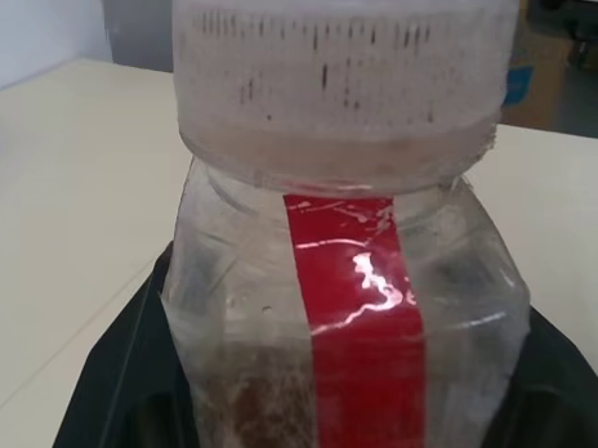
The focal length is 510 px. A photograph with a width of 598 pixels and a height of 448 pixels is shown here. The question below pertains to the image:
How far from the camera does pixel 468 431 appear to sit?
63 millimetres

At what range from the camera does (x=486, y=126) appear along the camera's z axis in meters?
0.063

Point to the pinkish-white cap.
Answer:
(344, 40)

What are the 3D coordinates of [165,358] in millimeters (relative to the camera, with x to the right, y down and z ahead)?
(-16, 16, 62)

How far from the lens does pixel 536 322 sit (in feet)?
0.231

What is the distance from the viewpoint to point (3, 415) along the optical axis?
0.254m

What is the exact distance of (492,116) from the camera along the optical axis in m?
0.064

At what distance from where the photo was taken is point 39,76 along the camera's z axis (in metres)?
0.688

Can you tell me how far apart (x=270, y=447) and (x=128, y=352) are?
2.1 cm

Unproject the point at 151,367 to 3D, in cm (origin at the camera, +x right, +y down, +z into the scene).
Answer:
(-1.8, 1.7, 6.1)

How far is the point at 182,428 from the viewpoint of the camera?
6.1 centimetres

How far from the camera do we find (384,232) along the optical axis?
0.062 meters
